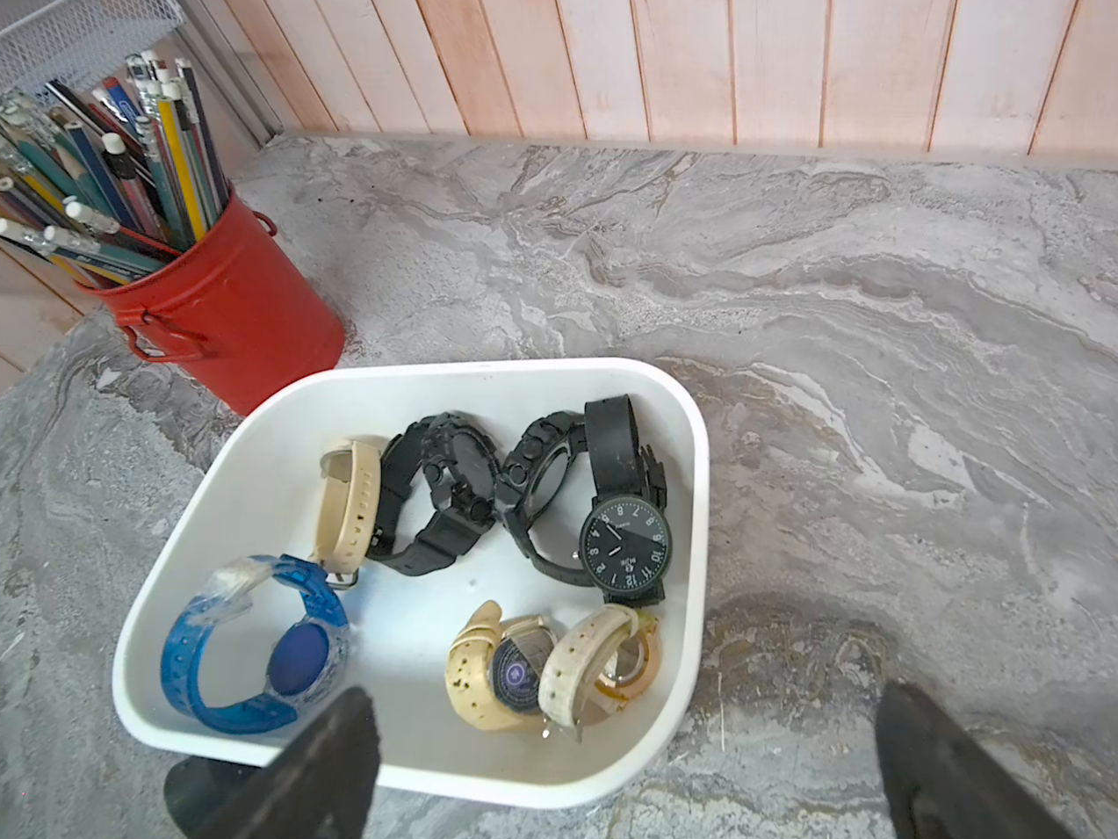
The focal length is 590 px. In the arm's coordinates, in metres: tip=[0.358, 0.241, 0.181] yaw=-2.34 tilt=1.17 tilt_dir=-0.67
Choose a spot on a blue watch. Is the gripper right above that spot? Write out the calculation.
Blue watch: pixel (308, 658)
Spot straight below the gripper: (738, 834)
Gap right in the image ≈ -0.192 m
Gap up in the image ≈ 0.063 m
Image right, in the arm's axes = (cos(yaw), sin(yaw)) = (cos(-2.34), sin(-2.34)) = (-0.696, -0.718)
Image up, in the arm's axes = (-sin(yaw), cos(yaw)) = (0.718, -0.696)
Move = gap right * image right + gap up * image up = -0.192 * (-0.696, -0.718) + 0.063 * (0.718, -0.696) = (0.179, 0.094) m
Target = tip + move = (0.358, 0.241) + (0.179, 0.094) = (0.537, 0.335) m
Length of the move = sqrt(0.179^2 + 0.094^2) = 0.202 m
Lined up (within 0.02 m)? 0.202 >= 0.02, so no
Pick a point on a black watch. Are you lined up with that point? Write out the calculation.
Black watch: pixel (443, 445)
Spot straight below the gripper: (738, 834)
Gap right in the image ≈ -0.121 m
Gap up in the image ≈ 0.140 m
Image right, in the arm's axes = (cos(yaw), sin(yaw)) = (cos(-2.34), sin(-2.34)) = (-0.696, -0.718)
Image up, in the arm's axes = (-sin(yaw), cos(yaw)) = (0.718, -0.696)
Move = gap right * image right + gap up * image up = -0.121 * (-0.696, -0.718) + 0.140 * (0.718, -0.696) = (0.185, -0.011) m
Target = tip + move = (0.358, 0.241) + (0.185, -0.011) = (0.543, 0.230) m
Length of the move = sqrt(0.185^2 + (-0.011)^2) = 0.185 m
Lined up (within 0.02 m)? 0.185 >= 0.02, so no
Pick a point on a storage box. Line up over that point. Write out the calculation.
Storage box: pixel (249, 511)
Spot straight below the gripper: (738, 834)
Gap right in the image ≈ -0.229 m
Gap up in the image ≈ 0.124 m
Image right, in the arm's axes = (cos(yaw), sin(yaw)) = (cos(-2.34), sin(-2.34)) = (-0.696, -0.718)
Image up, in the arm's axes = (-sin(yaw), cos(yaw)) = (0.718, -0.696)
Move = gap right * image right + gap up * image up = -0.229 * (-0.696, -0.718) + 0.124 * (0.718, -0.696) = (0.248, 0.078) m
Target = tip + move = (0.358, 0.241) + (0.248, 0.078) = (0.606, 0.319) m
Length of the move = sqrt(0.248^2 + 0.078^2) = 0.260 m
Already lined up (within 0.02 m)? 0.260 >= 0.02, so no
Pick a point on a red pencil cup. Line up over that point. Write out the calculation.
Red pencil cup: pixel (232, 317)
Spot straight below the gripper: (738, 834)
Gap right in the image ≈ -0.267 m
Gap up in the image ≈ 0.231 m
Image right, in the arm's axes = (cos(yaw), sin(yaw)) = (cos(-2.34), sin(-2.34)) = (-0.696, -0.718)
Image up, in the arm's axes = (-sin(yaw), cos(yaw)) = (0.718, -0.696)
Move = gap right * image right + gap up * image up = -0.267 * (-0.696, -0.718) + 0.231 * (0.718, -0.696) = (0.352, 0.031) m
Target = tip + move = (0.358, 0.241) + (0.352, 0.031) = (0.710, 0.272) m
Length of the move = sqrt(0.352^2 + 0.031^2) = 0.353 m
Already lined up (within 0.02 m)? 0.353 >= 0.02, so no
